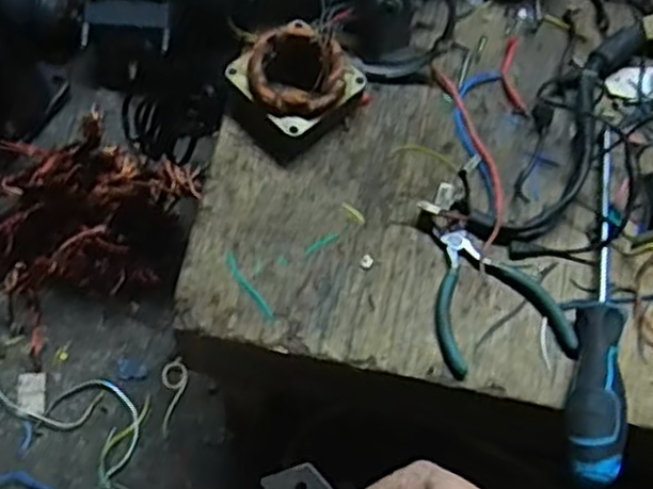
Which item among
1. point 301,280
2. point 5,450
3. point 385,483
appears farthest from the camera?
point 5,450

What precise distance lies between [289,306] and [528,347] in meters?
0.16

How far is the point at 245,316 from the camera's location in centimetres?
52.4

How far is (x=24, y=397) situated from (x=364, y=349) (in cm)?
45.2

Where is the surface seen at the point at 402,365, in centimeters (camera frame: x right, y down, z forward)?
(4.8, 7.9, 51.8)

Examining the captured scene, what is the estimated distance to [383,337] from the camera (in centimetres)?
52.6

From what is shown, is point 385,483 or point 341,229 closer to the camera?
point 385,483

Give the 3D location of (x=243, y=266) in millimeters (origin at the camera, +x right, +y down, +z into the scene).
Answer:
(-57, 15, 538)

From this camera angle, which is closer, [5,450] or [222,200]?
[222,200]

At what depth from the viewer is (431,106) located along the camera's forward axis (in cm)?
60.8

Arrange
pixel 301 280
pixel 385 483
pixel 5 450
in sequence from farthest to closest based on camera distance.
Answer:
pixel 5 450
pixel 301 280
pixel 385 483

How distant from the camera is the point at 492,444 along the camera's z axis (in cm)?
75.6

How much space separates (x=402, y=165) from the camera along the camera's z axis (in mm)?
584

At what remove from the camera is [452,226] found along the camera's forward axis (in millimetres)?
559

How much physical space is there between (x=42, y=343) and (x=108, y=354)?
0.07 metres

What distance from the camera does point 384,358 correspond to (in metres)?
0.52

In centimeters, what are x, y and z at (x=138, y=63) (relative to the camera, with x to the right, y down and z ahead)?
(-22.5, -21.4, 93.5)

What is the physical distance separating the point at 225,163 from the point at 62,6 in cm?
50.1

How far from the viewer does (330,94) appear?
0.56 m

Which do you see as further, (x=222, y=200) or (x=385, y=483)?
(x=222, y=200)

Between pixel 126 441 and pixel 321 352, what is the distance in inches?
14.50

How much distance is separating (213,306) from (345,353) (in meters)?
0.09

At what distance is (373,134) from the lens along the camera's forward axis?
0.59 metres
